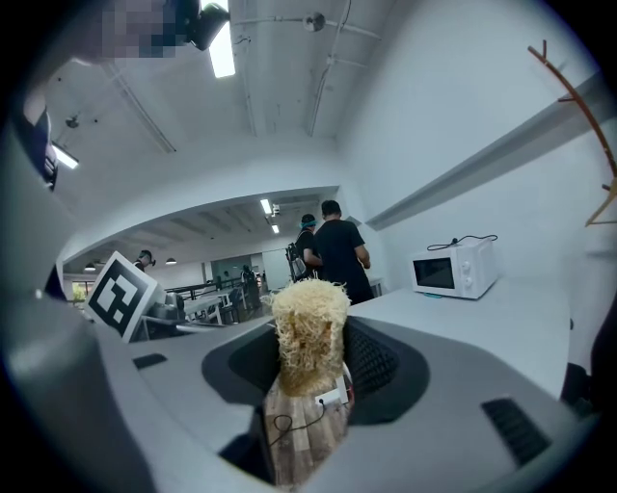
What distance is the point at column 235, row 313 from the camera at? Approximately 9.6 ft
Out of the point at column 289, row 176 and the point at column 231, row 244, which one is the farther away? The point at column 231, row 244
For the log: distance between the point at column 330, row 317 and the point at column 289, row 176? Approximately 7.0 ft
